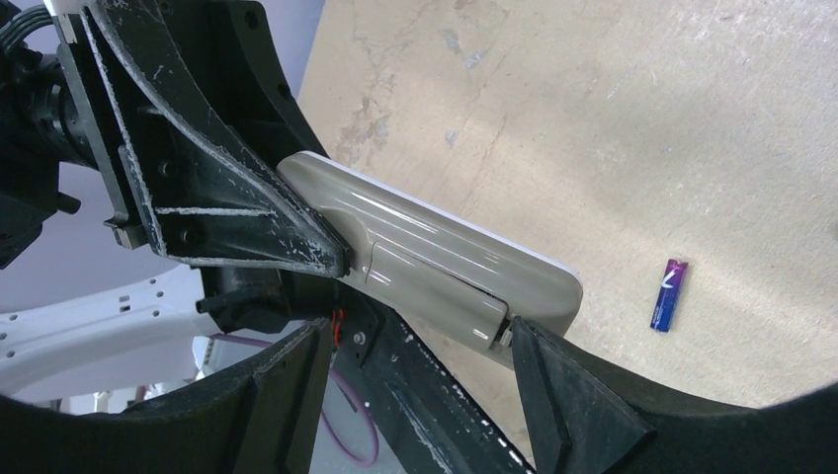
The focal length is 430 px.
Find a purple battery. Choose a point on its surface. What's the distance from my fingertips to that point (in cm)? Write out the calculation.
Where the fingertips would meet: pixel (421, 319), depth ~ 14.8 cm
Purple battery: pixel (676, 267), depth ~ 24.7 cm
Ahead = object depth - fingertip depth = 24.7 - 14.8 = 9.9 cm
Right of the fingertips ~ 14.6 cm
Down from the fingertips ~ -1.2 cm
Straight-line distance = sqrt(ahead**2 + right**2 + down**2) = sqrt(9.9**2 + 14.6**2 + (-1.2)**2) = 17.7 cm
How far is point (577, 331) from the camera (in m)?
0.298
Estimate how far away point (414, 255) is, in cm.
15.9
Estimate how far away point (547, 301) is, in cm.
14.7
